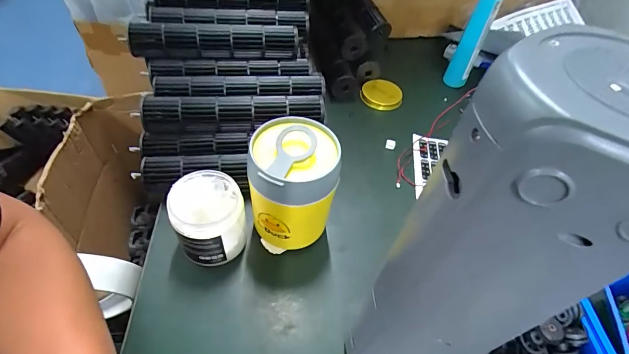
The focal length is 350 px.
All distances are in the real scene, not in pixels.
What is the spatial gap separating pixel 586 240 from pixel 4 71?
200.8 centimetres

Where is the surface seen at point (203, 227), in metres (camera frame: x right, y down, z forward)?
(-0.105, 0.048, 0.333)

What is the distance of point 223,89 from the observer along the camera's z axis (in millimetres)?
473

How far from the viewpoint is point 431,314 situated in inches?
7.73

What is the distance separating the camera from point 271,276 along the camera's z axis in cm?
38.8

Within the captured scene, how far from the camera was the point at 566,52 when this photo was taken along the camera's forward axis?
4.90 inches

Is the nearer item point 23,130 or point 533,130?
point 533,130

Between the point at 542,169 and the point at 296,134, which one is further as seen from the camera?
the point at 296,134

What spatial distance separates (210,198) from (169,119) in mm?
134

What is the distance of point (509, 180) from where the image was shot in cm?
11.5

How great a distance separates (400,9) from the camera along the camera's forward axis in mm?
790

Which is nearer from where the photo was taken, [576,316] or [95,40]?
[576,316]

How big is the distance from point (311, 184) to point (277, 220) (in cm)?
6.6

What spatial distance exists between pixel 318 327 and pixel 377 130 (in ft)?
1.062

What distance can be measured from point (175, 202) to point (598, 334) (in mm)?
407

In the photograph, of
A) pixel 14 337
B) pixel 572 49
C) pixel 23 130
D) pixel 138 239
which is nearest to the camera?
pixel 572 49

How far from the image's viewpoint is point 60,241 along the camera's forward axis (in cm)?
32.0

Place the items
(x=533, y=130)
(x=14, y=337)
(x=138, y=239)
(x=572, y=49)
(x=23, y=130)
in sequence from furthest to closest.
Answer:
(x=23, y=130) > (x=138, y=239) > (x=14, y=337) > (x=572, y=49) > (x=533, y=130)

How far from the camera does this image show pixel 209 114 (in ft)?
1.464

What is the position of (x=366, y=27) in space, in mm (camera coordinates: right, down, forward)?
(94, -270, 632)

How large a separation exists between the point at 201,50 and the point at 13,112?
1.203 metres

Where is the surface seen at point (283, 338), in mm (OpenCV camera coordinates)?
(-31, 159, 346)

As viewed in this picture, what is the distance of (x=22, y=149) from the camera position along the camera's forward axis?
4.291ft
